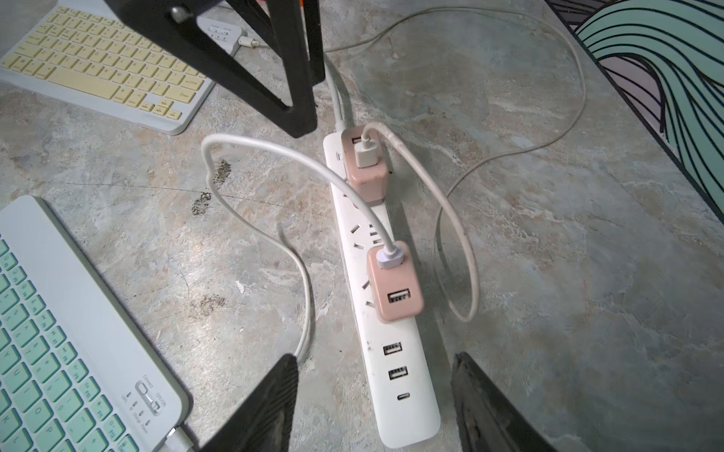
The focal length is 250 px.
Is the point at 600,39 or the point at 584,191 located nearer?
the point at 584,191

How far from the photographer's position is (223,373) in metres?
0.192

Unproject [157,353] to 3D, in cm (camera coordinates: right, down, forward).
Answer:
(-16.4, 9.4, 19.7)

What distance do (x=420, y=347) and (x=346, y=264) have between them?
0.240 feet

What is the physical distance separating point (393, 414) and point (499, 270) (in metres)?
0.131

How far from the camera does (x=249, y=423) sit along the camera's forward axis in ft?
0.222

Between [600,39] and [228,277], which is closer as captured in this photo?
[228,277]

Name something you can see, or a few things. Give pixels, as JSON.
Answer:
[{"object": "white cable", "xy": [274, 147]}]

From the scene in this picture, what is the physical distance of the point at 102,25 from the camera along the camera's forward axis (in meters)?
0.316

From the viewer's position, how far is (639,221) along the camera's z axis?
0.223 meters

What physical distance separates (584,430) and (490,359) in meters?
0.072

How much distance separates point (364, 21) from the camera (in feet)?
1.006

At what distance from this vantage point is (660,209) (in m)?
0.226

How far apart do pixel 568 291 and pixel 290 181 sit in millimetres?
254

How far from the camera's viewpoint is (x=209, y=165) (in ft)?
0.718

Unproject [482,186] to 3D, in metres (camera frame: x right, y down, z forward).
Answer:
(0.106, -0.032, 0.236)

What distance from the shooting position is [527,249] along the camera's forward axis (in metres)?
0.217

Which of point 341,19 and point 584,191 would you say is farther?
point 341,19
